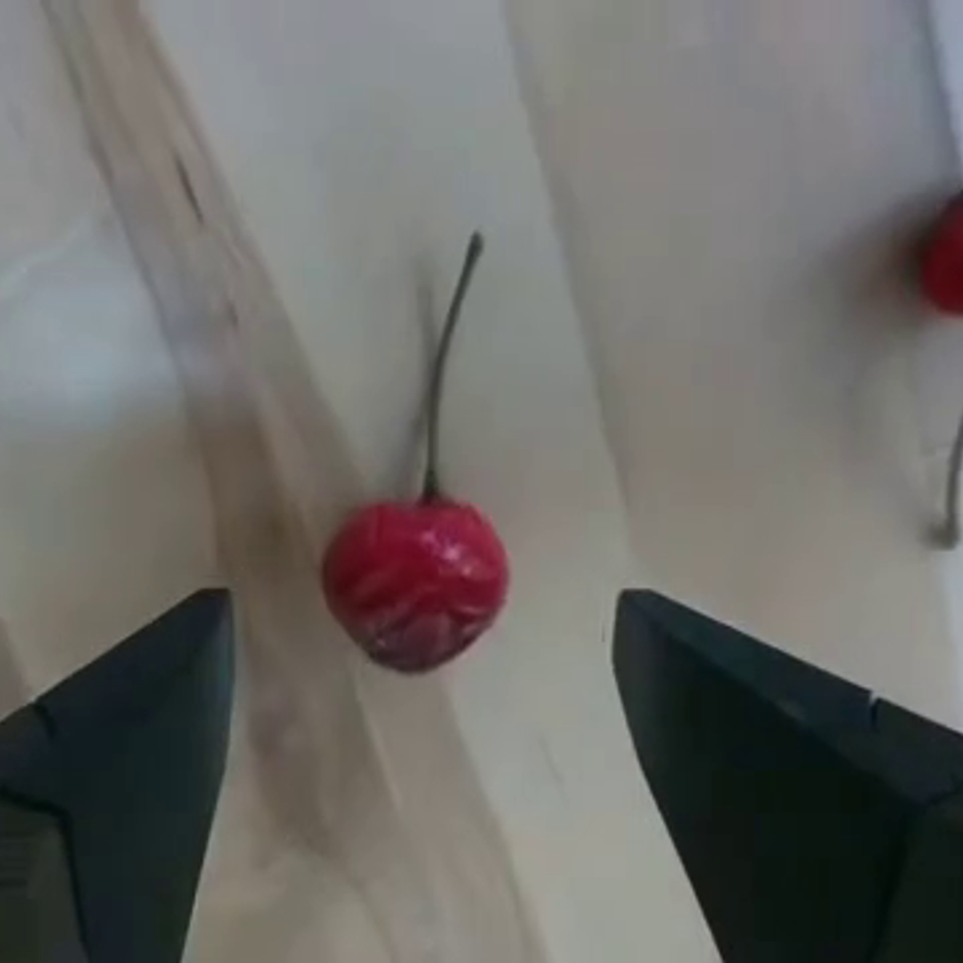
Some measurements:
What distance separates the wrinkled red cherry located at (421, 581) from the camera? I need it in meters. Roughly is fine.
That's 0.11 m.
